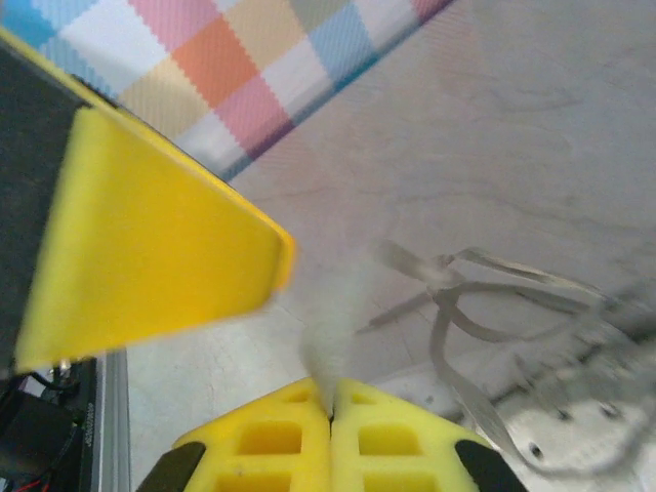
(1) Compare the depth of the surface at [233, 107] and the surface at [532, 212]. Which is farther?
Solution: Ranking the surface at [233, 107] and the surface at [532, 212] by depth, the farther comes out as the surface at [233, 107].
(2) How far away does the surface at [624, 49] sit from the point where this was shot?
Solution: The range from the camera to the surface at [624, 49] is 339 millimeters.
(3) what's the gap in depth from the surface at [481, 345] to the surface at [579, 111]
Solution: Seen from the camera, the surface at [579, 111] lies further off than the surface at [481, 345] by about 87 millimeters.
